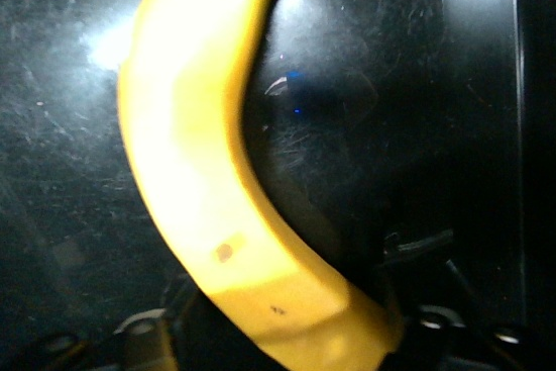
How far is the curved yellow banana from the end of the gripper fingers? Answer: 4.4 inches
